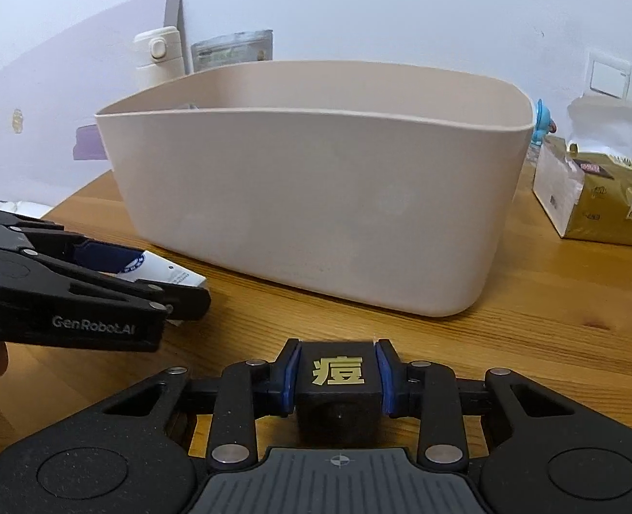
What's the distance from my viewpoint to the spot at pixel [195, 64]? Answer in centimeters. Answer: 41.6 cm
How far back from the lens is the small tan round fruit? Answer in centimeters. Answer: I can't tell, because I don't see any small tan round fruit.
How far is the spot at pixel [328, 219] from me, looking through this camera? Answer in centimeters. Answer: 17.4 cm
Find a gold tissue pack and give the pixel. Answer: [609, 200]
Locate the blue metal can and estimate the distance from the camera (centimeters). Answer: I don't see the blue metal can anywhere in the frame.
